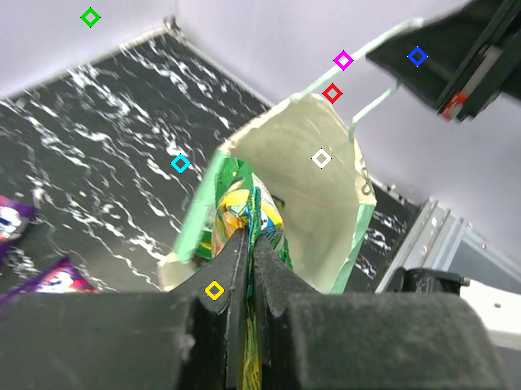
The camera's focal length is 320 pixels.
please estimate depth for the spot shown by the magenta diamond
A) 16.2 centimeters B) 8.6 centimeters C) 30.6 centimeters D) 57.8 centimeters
D) 57.8 centimeters
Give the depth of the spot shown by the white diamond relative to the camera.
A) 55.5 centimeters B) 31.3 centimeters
B) 31.3 centimeters
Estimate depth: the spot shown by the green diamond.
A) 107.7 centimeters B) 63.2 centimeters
B) 63.2 centimeters
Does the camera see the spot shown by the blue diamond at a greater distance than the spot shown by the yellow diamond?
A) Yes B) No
A) Yes
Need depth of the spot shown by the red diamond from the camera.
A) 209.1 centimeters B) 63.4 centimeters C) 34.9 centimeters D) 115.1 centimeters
B) 63.4 centimeters
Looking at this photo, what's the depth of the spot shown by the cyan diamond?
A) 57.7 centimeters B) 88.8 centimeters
A) 57.7 centimeters
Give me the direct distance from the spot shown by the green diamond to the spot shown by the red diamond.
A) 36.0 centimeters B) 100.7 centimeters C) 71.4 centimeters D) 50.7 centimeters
D) 50.7 centimeters
